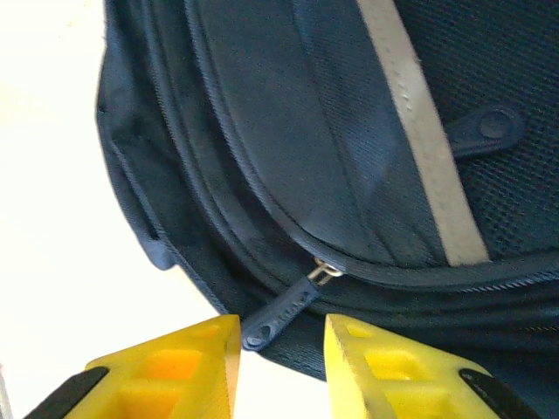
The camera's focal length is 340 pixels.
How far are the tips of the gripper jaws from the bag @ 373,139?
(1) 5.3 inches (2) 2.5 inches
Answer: 2
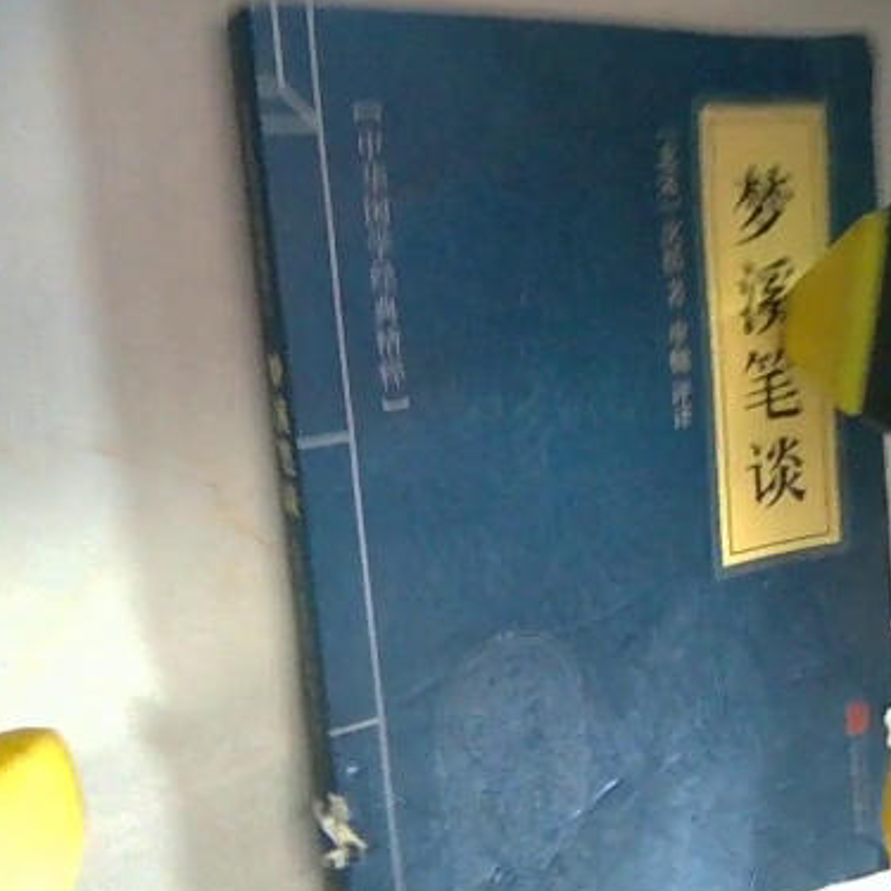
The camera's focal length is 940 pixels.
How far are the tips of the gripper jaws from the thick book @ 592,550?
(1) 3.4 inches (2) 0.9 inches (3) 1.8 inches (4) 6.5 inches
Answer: 1
